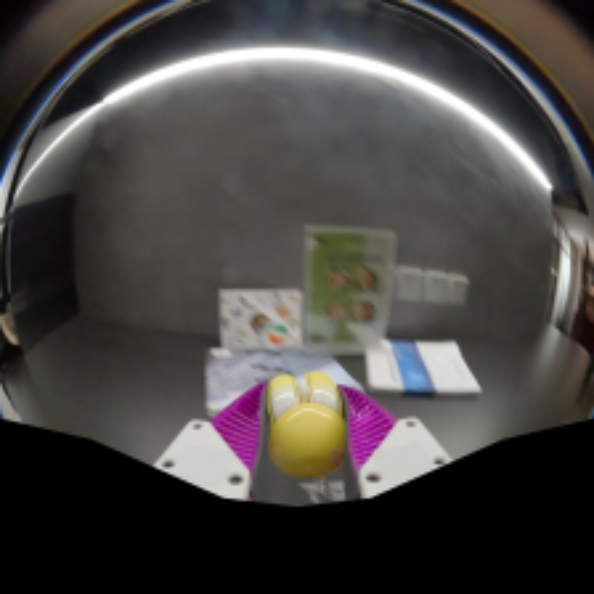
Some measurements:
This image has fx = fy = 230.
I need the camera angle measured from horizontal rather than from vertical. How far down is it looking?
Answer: 17 deg.
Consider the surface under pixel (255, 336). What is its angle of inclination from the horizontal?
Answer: 72 deg.
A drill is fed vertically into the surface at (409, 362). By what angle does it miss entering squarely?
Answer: 2 deg.
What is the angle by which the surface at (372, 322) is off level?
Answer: 89 deg.
